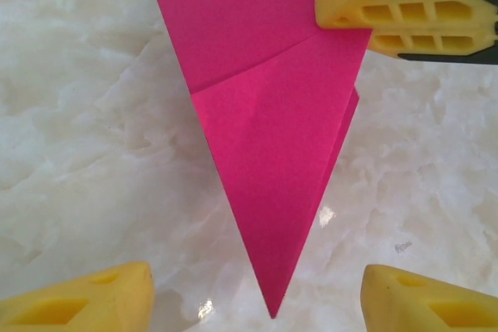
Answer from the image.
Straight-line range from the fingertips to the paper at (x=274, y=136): 5.5 cm.
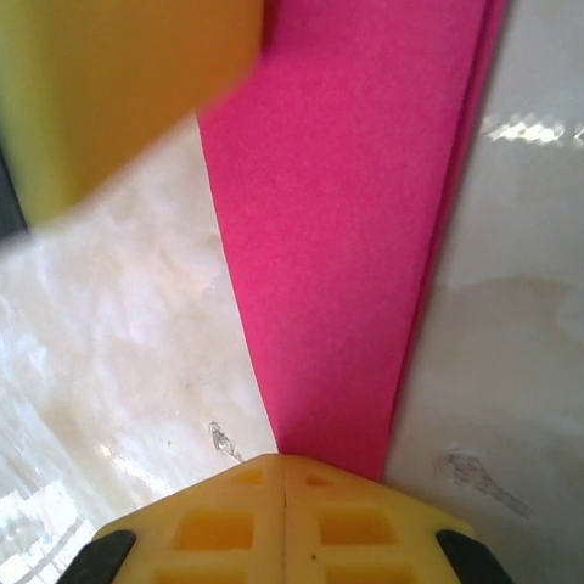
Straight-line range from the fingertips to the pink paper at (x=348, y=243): 5.1 cm.
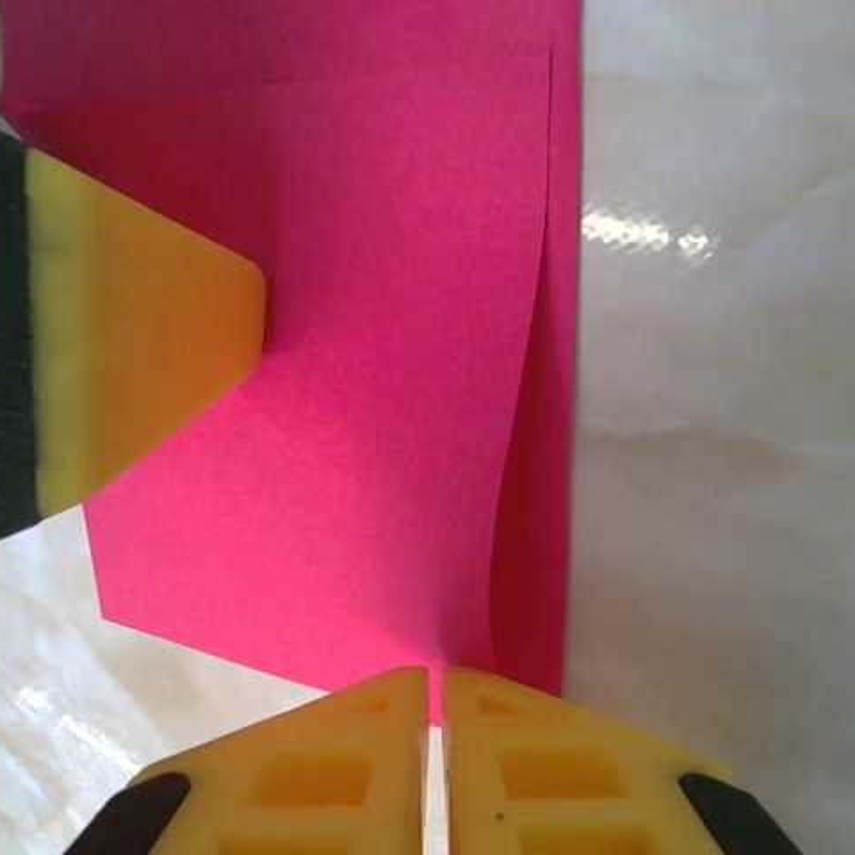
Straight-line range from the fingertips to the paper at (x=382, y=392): 4.2 cm.
